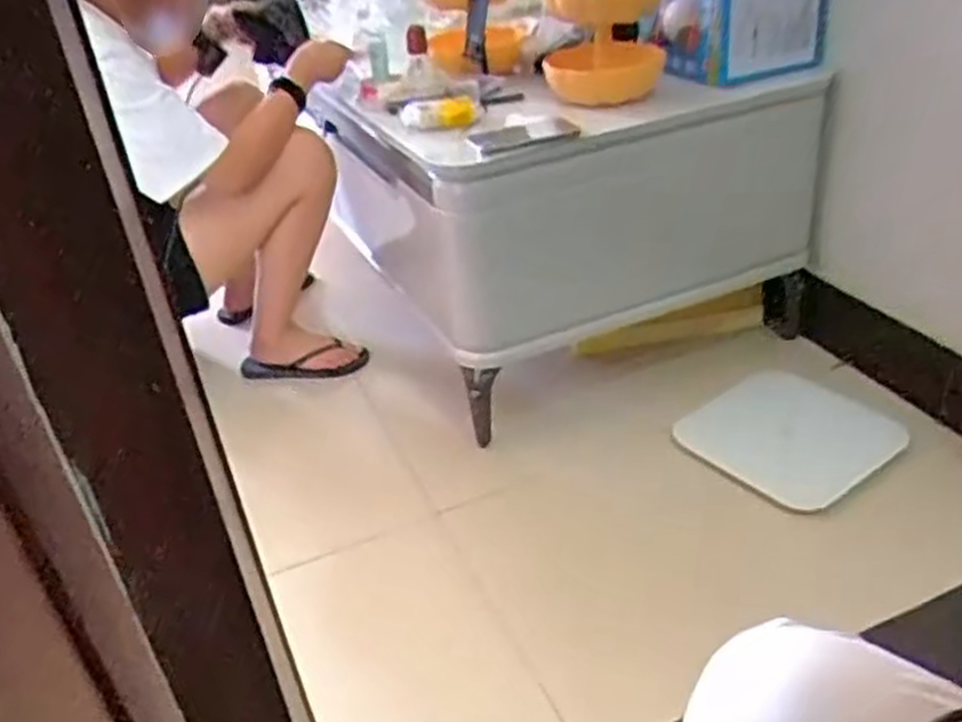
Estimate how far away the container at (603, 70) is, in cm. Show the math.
Edge pixels: (543, 72), (663, 72)
Physical size ≈ 19.5 cm
Apparent size = 663 − 543 = 120 px
Focal length ≈ 870 px
Distance = focal length × physical size ÷ apparent size = 870 × 19.5 ÷ 120 = 141.4 cm
